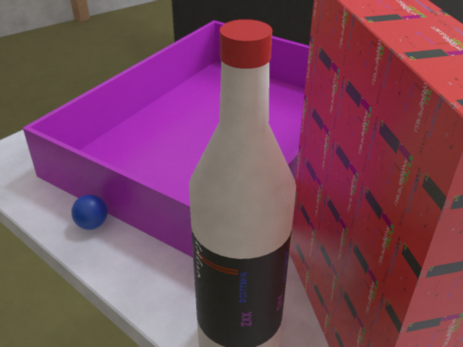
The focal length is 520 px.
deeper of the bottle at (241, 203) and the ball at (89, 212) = the ball
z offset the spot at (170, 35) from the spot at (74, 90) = 0.463 m
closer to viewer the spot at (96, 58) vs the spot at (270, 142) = the spot at (270, 142)
